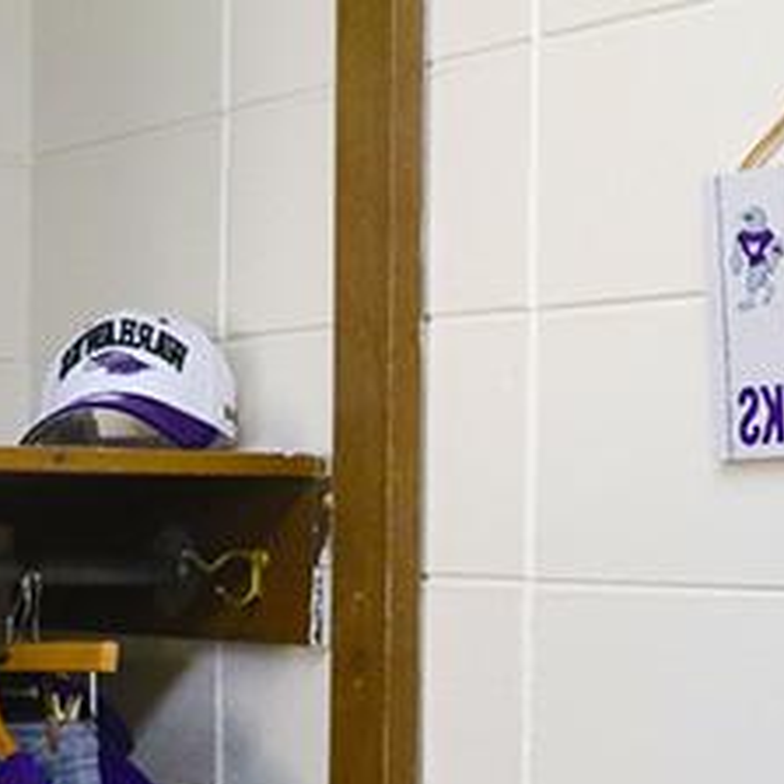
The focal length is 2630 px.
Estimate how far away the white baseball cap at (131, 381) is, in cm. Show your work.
Opposite edges: (44, 377), (237, 383)
True size ≈ 15.2 cm
Apparent size = √((237 - 44)² + (383 - 377)²) = 193 px
Distance = focal length × true size / apparent size = 2630 × 15.2 / 193 = 207.1 cm
